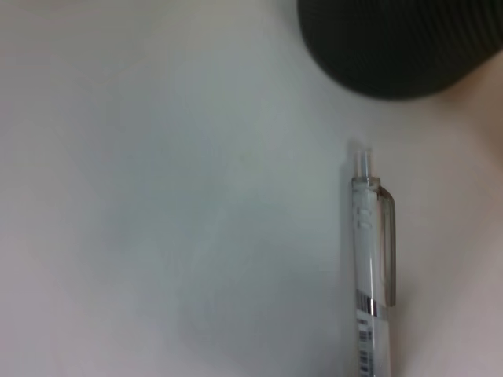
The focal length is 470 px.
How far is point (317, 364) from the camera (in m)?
0.187
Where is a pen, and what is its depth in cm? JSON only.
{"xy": [374, 233], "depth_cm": 18.3}
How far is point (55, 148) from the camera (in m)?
0.195
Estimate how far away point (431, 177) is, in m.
0.188
